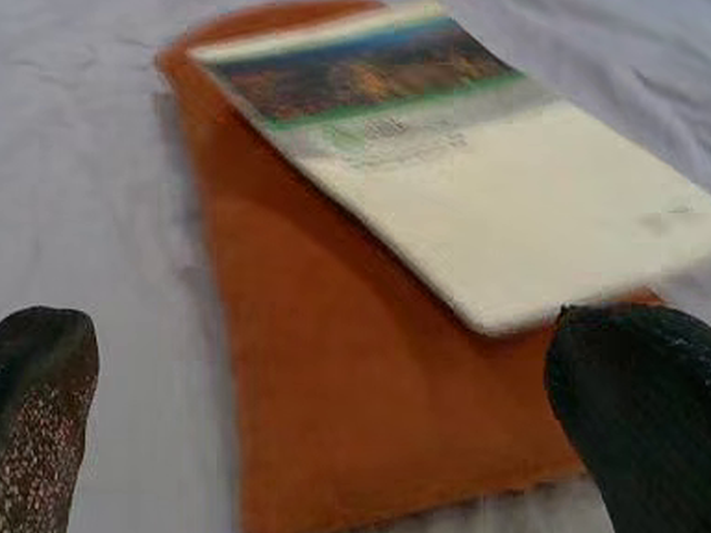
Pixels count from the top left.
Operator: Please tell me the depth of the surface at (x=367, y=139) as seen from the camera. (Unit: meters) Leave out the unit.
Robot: 0.432
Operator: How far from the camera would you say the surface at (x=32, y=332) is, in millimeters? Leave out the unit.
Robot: 86
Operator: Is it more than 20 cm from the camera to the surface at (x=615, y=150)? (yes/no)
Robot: Yes.
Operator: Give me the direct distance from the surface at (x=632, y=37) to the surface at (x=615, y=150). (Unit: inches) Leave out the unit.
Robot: 16.3
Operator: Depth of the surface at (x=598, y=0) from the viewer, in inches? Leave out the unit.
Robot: 35.0
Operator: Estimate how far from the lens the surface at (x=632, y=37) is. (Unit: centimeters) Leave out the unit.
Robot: 81.0
